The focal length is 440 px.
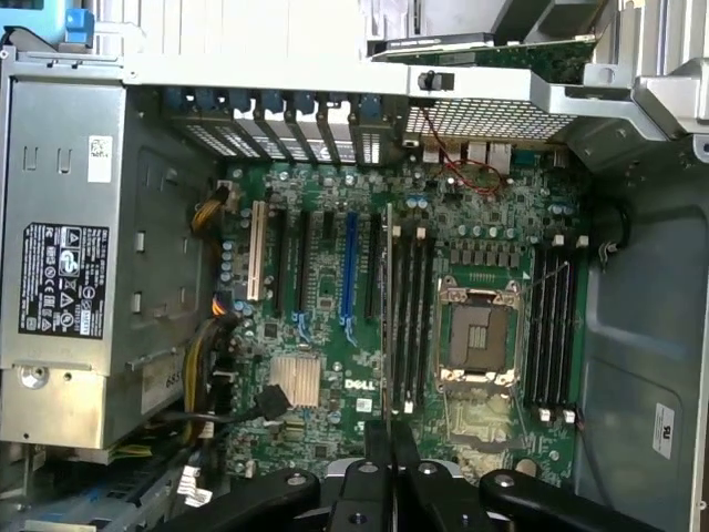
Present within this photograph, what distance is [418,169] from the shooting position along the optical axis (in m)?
0.382

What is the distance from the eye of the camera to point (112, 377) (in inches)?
9.93

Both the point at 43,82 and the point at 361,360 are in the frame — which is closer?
the point at 43,82

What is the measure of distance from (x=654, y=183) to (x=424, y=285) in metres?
0.182

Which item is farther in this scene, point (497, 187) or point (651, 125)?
point (497, 187)

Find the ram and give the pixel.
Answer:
(388, 300)

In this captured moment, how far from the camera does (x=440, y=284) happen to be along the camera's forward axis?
381 millimetres

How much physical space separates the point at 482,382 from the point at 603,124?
0.724 feet

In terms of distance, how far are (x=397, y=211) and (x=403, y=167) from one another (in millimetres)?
38

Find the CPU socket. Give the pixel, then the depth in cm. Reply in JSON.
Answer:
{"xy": [476, 338], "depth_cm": 38.0}

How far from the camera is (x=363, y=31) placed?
1.297 ft

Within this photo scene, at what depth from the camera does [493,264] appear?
14.88 inches

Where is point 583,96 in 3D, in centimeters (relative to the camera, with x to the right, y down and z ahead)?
(13.1, -10.0, 24.7)

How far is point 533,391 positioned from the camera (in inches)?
14.87

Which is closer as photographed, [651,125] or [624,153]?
[651,125]

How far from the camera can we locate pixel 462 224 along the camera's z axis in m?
0.381

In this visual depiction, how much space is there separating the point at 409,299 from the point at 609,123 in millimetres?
198

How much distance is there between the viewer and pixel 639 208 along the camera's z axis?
1.018 ft

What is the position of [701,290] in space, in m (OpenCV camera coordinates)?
(0.196, 0.011, 0.242)
